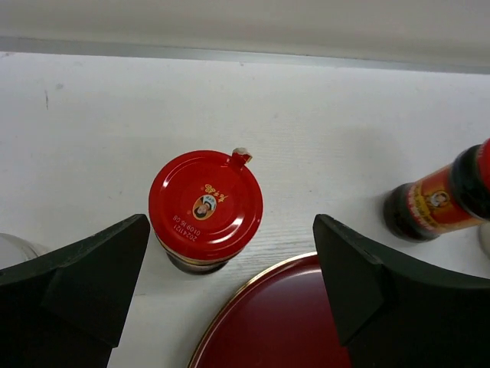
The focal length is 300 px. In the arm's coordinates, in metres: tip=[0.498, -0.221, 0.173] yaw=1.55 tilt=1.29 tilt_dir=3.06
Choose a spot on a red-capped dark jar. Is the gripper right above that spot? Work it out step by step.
Red-capped dark jar: pixel (207, 207)
Going straight down, the gripper lands at: (224, 231)
Gap right in the picture ≈ -0.010 m
Gap up in the picture ≈ 0.013 m
Picture right, in the arm's axes = (cos(yaw), sin(yaw)) = (cos(1.55), sin(1.55)) = (0.021, 1.000)
Picture up, in the arm's axes = (-sin(yaw), cos(yaw)) = (-1.000, 0.021)
Move = gap right * picture right + gap up * picture up = -0.010 * (0.021, 1.000) + 0.013 * (-1.000, 0.021) = (-0.013, -0.010) m
Goal = tip + move = (0.498, -0.221) + (-0.013, -0.010) = (0.485, -0.231) m
Length of the move = sqrt((-0.013)^2 + (-0.010)^2) = 0.016 m
Lined up (within 0.02 m)? 0.016 < 0.02, so yes
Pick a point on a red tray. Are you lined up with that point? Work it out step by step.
Red tray: pixel (276, 323)
Going straight down, the gripper lands at: (224, 231)
Gap right in the picture ≈ 0.068 m
Gap up in the picture ≈ -0.052 m
Picture right, in the arm's axes = (cos(yaw), sin(yaw)) = (cos(1.55), sin(1.55)) = (0.021, 1.000)
Picture up, in the arm's axes = (-sin(yaw), cos(yaw)) = (-1.000, 0.021)
Move = gap right * picture right + gap up * picture up = 0.068 * (0.021, 1.000) + (-0.052) * (-1.000, 0.021) = (0.053, 0.067) m
Goal = tip + move = (0.498, -0.221) + (0.053, 0.067) = (0.551, -0.154) m
Length of the move = sqrt(0.053^2 + 0.067^2) = 0.085 m
Lined up (within 0.02 m)? 0.085 >= 0.02, so no
